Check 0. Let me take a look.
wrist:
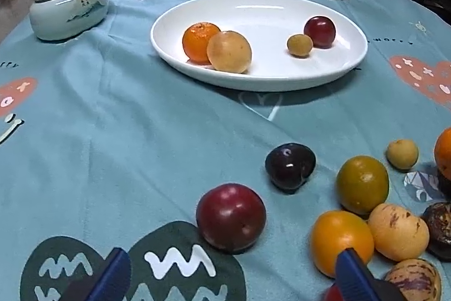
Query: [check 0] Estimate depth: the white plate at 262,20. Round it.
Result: 39 cm
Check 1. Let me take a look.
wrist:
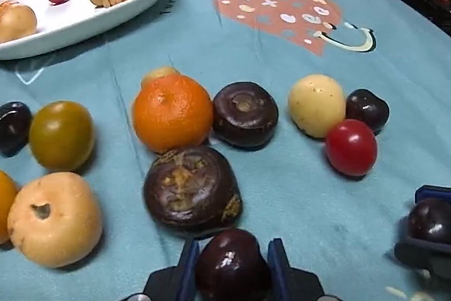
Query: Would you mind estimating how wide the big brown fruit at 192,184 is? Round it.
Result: 4 cm
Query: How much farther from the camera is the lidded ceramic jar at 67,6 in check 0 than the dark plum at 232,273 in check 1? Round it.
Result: 24 cm
